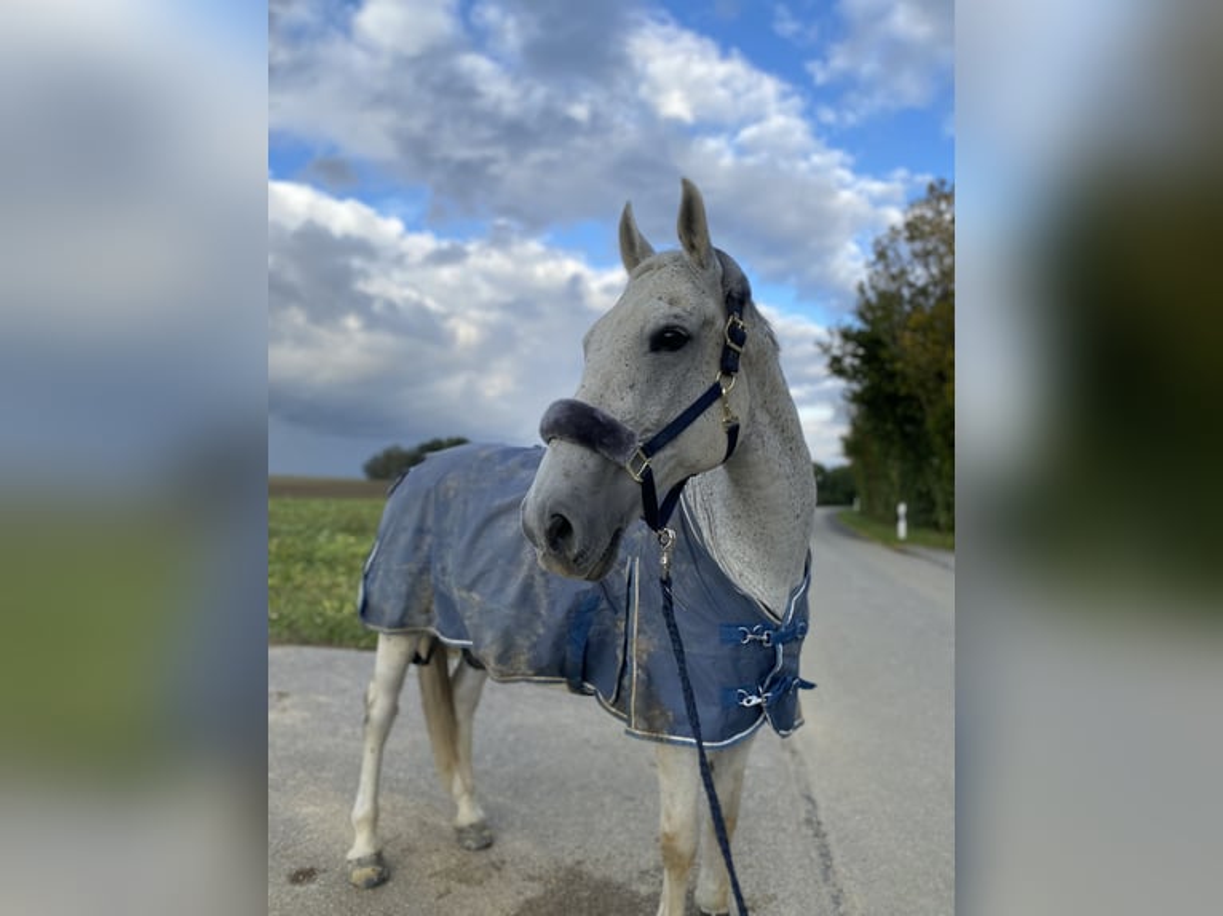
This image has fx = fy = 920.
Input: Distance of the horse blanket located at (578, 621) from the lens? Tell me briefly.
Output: The camera is separated from the horse blanket located at (578, 621) by 231.5 centimeters.
